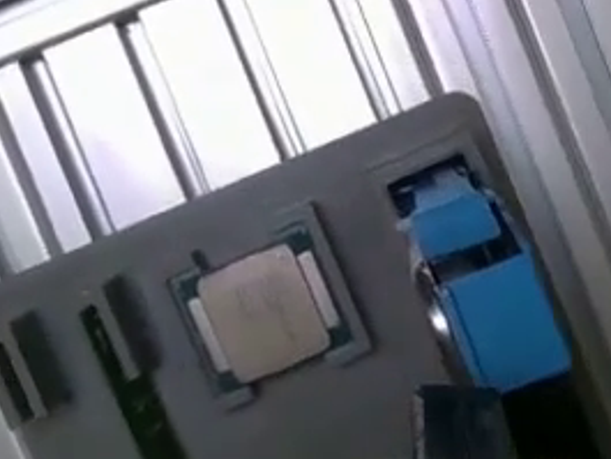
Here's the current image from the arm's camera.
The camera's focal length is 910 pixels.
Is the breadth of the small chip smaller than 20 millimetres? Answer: no
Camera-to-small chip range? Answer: 324 millimetres
